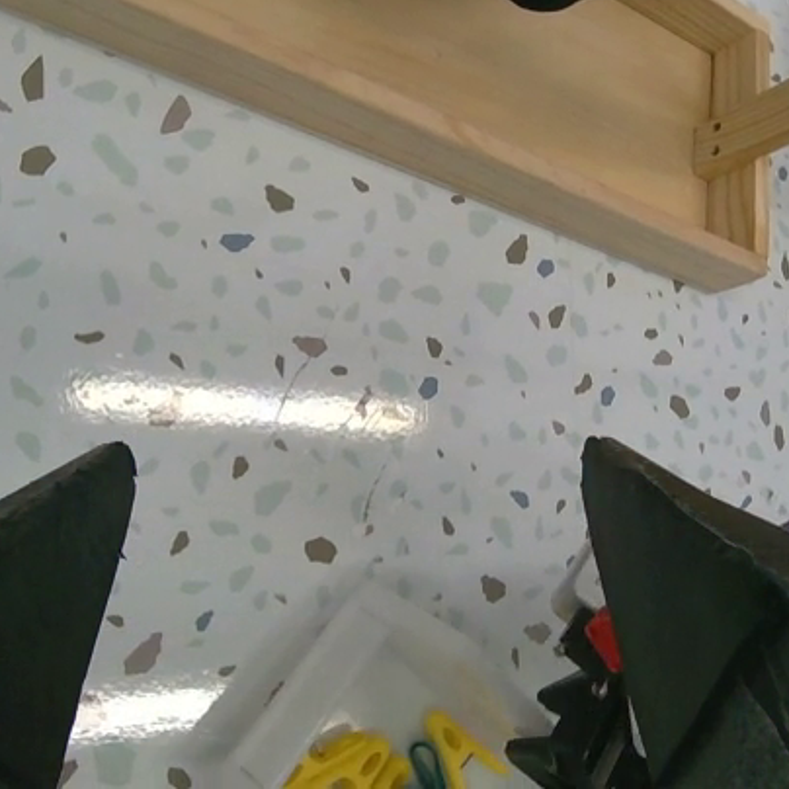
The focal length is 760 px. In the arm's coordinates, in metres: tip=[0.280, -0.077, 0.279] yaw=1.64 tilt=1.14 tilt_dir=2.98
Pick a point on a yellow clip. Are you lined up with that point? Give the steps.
Yellow clip: pixel (456, 745)
Where the gripper would land if lowered vertically: (137, 490)
Error right in the picture ≈ 0.177 m
Error up in the picture ≈ -0.136 m
Picture right, in the arm's axes = (cos(yaw), sin(yaw)) = (cos(1.64), sin(1.64)) = (-0.069, 0.998)
Picture up, in the arm's axes = (-sin(yaw), cos(yaw)) = (-0.998, -0.069)
Move = error right × picture right + error up × picture up = 0.177 × (-0.069, 0.998) + (-0.136) × (-0.998, -0.069) = (0.124, 0.186) m
Target = tip + move = (0.280, -0.077) + (0.124, 0.186) = (0.404, 0.109) m
Distance to move = √(0.124² + 0.186²) = 0.224 m
Lined up (within 0.02 m)? 0.224 ≥ 0.02, so no
